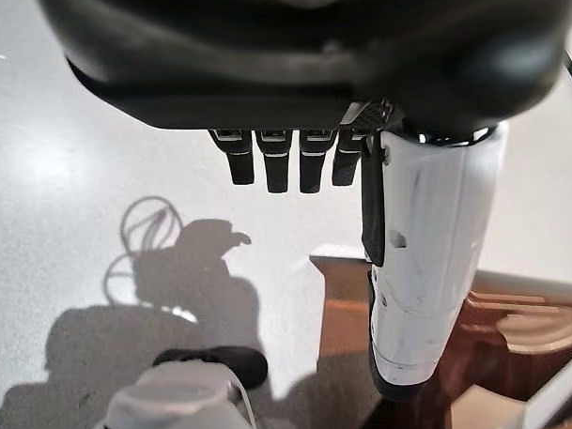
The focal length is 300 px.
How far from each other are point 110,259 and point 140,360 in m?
0.164

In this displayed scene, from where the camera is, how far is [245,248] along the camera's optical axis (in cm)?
57.2

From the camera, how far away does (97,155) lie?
536mm

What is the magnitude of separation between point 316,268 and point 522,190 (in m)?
0.733

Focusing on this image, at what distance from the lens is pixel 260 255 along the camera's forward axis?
22.76 inches

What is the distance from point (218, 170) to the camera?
595mm

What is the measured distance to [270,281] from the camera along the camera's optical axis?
57.0 cm

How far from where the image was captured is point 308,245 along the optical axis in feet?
2.020

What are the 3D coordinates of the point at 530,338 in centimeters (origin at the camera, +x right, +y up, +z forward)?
(39.7, -20.2, 48.3)

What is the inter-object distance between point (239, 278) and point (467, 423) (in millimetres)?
533

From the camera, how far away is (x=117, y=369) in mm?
463

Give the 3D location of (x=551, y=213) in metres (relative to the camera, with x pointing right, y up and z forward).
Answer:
(0.820, 0.003, 0.909)

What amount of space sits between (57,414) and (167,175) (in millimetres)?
382

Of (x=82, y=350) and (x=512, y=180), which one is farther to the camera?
(x=512, y=180)

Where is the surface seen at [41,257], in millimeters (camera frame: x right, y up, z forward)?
(-368, -65, 474)

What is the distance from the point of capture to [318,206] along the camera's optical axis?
648 millimetres

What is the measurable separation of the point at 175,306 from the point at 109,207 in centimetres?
19.7

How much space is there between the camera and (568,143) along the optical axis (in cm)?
104.3

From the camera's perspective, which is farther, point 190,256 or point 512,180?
point 512,180

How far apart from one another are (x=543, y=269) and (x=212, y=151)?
93.4cm

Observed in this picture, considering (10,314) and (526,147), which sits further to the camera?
(526,147)
